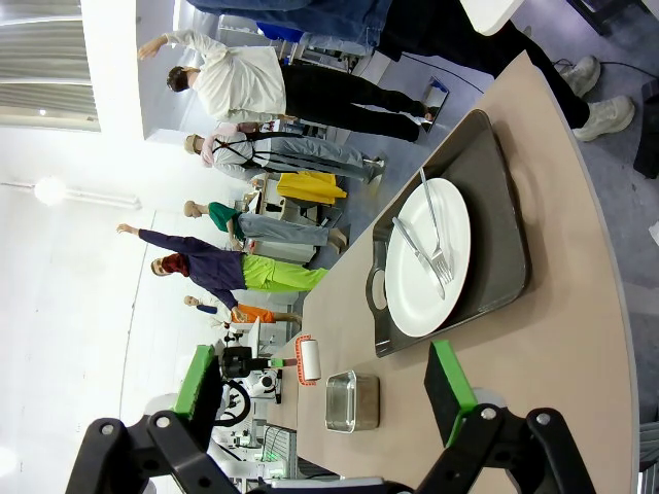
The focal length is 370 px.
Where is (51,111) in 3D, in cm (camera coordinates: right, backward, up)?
(-350.4, -352.4, 179.0)

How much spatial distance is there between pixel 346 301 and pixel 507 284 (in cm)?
58.2

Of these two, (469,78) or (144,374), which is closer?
(469,78)

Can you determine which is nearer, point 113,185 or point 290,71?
point 290,71

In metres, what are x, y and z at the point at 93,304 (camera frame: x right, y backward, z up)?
(-3.148, -4.242, -0.667)

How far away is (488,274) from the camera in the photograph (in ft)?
1.503

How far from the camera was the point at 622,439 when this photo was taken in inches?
8.82

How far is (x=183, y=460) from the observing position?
0.255 feet

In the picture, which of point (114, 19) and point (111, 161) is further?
point (111, 161)

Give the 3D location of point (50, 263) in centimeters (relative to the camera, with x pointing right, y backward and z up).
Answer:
(-382.7, -411.4, -13.8)

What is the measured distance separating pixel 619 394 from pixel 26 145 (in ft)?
18.858

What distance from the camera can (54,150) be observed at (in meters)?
3.851

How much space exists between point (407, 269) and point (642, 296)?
0.833 m

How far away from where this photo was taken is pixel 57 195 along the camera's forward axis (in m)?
4.277

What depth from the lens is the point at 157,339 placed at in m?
4.512

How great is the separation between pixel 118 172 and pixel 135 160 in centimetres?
38.8

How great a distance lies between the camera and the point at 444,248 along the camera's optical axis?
1.780ft

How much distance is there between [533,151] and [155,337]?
4.996 metres

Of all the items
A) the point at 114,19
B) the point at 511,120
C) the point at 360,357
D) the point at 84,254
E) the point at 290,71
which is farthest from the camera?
the point at 84,254

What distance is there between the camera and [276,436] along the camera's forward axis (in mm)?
2435

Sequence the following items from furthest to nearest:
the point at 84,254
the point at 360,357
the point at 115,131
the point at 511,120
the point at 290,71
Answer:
the point at 84,254
the point at 115,131
the point at 290,71
the point at 360,357
the point at 511,120

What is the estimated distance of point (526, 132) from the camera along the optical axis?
41.9 cm

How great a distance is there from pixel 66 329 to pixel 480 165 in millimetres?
5120
